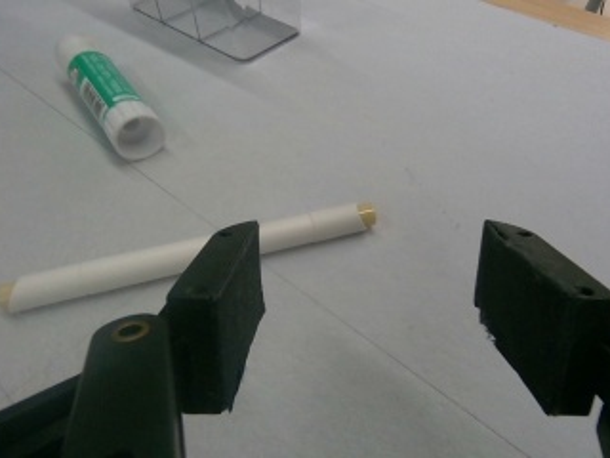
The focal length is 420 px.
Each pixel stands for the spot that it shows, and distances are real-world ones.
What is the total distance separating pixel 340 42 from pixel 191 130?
5.05 inches

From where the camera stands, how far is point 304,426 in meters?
0.14

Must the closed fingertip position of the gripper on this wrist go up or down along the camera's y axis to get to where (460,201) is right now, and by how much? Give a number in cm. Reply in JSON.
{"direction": "up", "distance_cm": 2.0}

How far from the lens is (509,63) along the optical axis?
0.27 m

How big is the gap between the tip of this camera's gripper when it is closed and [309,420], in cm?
6.3

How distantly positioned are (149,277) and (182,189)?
0.05m

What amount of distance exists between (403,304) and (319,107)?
131 mm

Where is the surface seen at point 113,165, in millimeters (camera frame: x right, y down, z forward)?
(-95, -32, 214)

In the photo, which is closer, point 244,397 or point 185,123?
point 244,397

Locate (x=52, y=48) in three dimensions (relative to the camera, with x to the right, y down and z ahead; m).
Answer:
(-0.168, -0.121, 0.287)

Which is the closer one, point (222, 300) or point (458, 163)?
point (222, 300)

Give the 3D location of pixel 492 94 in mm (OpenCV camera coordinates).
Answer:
(116, -83, 248)

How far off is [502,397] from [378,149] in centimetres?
13.1

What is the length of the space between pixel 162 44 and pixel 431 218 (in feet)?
0.72

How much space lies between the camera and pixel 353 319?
0.16 metres

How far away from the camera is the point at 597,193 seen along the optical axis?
0.20 metres

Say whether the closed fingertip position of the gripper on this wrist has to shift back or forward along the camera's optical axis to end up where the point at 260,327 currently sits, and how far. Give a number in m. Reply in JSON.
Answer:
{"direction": "forward", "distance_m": 0.045}

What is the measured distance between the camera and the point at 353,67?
0.877 feet

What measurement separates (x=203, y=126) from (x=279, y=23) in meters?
0.11

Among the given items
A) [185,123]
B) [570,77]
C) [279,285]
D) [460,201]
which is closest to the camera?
[279,285]

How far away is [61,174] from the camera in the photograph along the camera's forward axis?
21.1cm

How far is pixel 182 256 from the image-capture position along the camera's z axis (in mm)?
165

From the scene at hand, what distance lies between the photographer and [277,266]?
0.568ft

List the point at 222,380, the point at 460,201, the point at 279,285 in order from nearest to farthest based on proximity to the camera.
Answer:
the point at 222,380 < the point at 279,285 < the point at 460,201

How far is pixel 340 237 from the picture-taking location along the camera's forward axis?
0.18 meters

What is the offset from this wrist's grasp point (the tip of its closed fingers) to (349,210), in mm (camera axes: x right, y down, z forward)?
(3, -14, 65)

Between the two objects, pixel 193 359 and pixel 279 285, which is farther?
pixel 279 285
